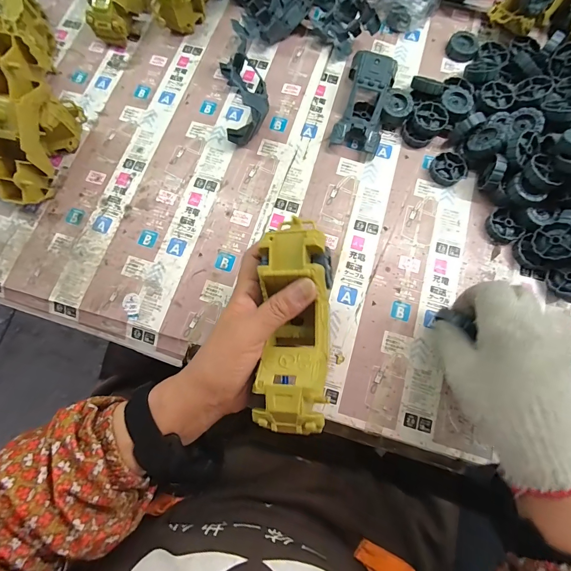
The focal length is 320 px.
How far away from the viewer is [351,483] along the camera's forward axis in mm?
356

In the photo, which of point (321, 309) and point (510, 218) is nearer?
point (321, 309)

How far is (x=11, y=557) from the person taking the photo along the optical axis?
0.743 ft

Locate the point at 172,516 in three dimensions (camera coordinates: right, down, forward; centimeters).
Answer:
(-10.7, 21.9, 30.8)

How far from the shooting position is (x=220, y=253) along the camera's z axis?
0.37m

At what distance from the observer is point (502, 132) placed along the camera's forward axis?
1.173 feet

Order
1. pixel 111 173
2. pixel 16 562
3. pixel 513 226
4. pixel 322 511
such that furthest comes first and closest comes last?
pixel 111 173 > pixel 513 226 > pixel 322 511 > pixel 16 562

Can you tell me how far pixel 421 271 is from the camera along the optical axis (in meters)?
0.36

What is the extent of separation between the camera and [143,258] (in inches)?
14.54

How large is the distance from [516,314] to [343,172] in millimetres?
238

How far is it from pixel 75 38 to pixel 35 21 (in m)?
0.05

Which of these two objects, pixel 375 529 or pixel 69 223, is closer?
pixel 375 529

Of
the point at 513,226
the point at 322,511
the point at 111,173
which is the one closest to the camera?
the point at 322,511

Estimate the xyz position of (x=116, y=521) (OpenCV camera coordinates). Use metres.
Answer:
(-0.130, 0.181, 0.248)

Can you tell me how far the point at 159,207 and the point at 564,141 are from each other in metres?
0.44

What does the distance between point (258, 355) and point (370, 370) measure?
0.14 m

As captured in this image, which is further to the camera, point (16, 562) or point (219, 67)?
point (219, 67)

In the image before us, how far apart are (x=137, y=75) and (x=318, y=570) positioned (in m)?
0.58

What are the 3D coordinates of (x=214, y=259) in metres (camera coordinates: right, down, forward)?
(-0.080, -0.030, 0.365)

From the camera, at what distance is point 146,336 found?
1.155 ft

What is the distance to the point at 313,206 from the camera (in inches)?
14.93

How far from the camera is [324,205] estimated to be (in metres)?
0.38

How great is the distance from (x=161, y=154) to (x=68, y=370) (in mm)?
960
